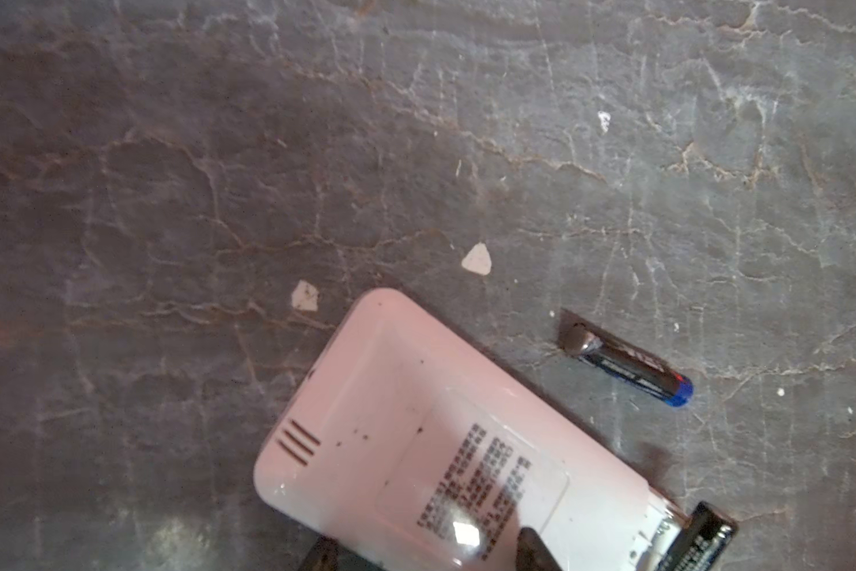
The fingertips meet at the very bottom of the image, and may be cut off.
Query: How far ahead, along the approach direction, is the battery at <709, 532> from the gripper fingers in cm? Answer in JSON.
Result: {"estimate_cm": 1.7}
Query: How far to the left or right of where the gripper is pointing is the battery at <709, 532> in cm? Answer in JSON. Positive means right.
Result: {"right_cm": 8.7}
